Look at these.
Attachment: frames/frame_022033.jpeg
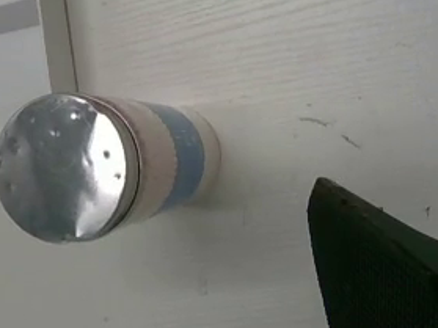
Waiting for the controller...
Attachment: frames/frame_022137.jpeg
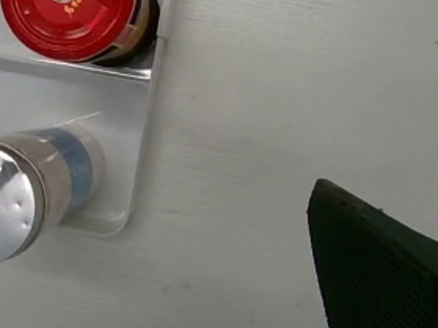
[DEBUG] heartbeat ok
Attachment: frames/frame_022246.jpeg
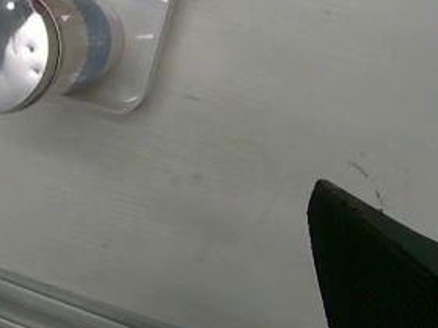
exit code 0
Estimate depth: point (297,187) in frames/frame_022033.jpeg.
14.1 in
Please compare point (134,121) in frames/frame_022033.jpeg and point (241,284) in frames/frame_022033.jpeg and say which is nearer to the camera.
Point (134,121) in frames/frame_022033.jpeg
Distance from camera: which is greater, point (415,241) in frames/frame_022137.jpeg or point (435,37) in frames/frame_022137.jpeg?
Point (435,37) in frames/frame_022137.jpeg
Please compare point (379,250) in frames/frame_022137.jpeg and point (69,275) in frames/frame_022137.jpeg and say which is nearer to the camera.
Point (379,250) in frames/frame_022137.jpeg
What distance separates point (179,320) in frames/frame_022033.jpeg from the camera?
14.8 in
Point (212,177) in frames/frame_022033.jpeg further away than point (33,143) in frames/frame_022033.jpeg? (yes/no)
Yes
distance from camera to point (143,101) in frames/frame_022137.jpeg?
16.6 in
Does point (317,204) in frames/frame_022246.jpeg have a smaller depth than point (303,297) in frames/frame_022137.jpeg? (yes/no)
Yes
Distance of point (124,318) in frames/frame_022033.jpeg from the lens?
15.1 in
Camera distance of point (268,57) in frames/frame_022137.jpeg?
16.5 in
